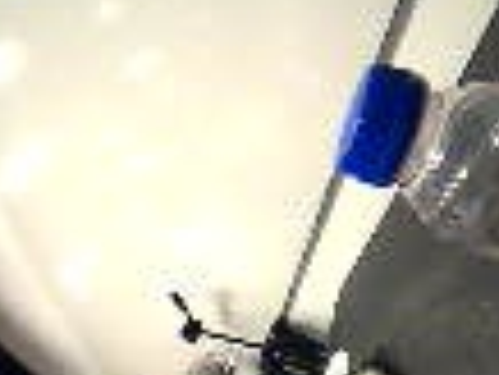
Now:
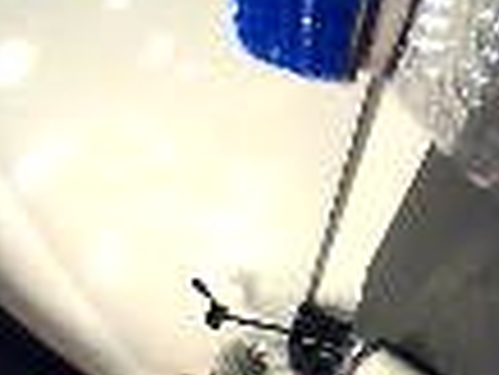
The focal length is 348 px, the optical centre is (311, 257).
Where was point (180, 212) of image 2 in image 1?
[162, 228]
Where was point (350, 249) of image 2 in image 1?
[324, 271]
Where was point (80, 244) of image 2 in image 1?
[57, 253]
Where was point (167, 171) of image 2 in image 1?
[153, 188]
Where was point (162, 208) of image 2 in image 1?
[145, 222]
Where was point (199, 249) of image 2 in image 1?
[177, 264]
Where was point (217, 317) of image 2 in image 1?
[193, 331]
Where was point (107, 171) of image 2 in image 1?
[93, 183]
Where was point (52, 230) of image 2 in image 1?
[30, 237]
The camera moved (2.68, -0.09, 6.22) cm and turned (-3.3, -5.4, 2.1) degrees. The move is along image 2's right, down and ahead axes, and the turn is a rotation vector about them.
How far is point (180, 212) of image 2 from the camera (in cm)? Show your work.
Match in image 1: (162, 228)
Lens distortion: too large to triangulate
Depth: about 108.3 cm
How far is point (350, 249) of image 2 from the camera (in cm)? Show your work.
Match in image 1: (324, 271)
Lens distortion: small
Without the rotation = (324, 271) rotated by (3.3, 5.4, -2.1) degrees = (357, 250)
Parallax in x = 357 - 350 = 7 px, too small to triangulate
Depth: about 103.9 cm
